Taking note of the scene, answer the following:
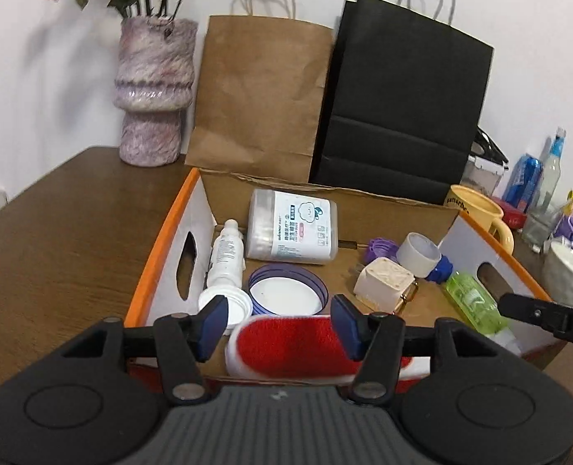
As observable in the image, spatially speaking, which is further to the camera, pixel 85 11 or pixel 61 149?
pixel 61 149

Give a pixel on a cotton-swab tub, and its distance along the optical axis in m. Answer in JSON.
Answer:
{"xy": [293, 233], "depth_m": 0.284}

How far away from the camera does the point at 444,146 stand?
1.472 ft

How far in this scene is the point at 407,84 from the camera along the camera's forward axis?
1.325 ft

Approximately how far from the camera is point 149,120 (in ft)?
1.391

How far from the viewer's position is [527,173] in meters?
0.550

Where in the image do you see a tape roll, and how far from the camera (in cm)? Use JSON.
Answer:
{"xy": [418, 253], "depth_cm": 29.4}

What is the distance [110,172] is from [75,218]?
0.145 m

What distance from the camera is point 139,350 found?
8.7 cm

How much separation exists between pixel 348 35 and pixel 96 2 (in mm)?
489

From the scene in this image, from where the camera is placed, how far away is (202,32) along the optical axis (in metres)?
0.442

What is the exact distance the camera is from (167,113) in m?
0.434

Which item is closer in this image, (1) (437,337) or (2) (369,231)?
(1) (437,337)

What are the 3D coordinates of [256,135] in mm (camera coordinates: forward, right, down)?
(473, -48, -154)

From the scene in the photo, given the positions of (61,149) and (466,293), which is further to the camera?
(61,149)

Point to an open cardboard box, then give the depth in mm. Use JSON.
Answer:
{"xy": [166, 251], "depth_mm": 186}

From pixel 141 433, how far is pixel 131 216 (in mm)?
332

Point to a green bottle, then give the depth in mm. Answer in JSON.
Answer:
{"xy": [473, 299], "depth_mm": 270}

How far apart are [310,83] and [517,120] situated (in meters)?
0.504

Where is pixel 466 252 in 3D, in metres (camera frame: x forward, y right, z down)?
(0.335, 0.222, 0.026)

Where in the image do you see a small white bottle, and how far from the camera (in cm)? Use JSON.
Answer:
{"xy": [226, 257], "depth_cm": 25.7}

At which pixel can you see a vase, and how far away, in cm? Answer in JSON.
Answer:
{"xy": [152, 90], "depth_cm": 38.8}

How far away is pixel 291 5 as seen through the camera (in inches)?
16.77
